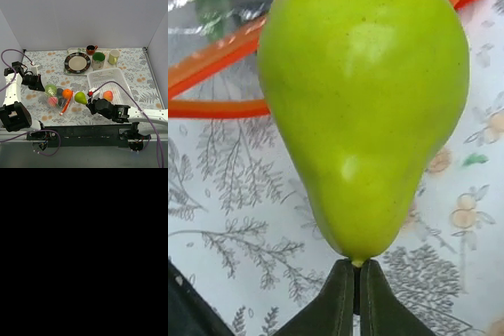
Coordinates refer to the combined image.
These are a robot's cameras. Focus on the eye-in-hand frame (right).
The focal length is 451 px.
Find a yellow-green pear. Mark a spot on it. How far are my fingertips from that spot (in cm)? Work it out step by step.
Where the fingertips would meet: pixel (358, 272), depth ≈ 14.9 cm
Yellow-green pear: pixel (362, 95), depth ≈ 12.7 cm
Forward = object depth - fingertip depth = 12.7 - 14.9 = -2.2 cm
Right of the fingertips ≈ 0.1 cm
Down from the fingertips ≈ -5.3 cm
Distance = √(forward² + right² + down²) = √((-2.2)² + 0.1² + (-5.3)²) = 5.7 cm
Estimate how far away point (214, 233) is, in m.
0.274
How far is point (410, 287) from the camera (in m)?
0.250
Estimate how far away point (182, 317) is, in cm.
27.0
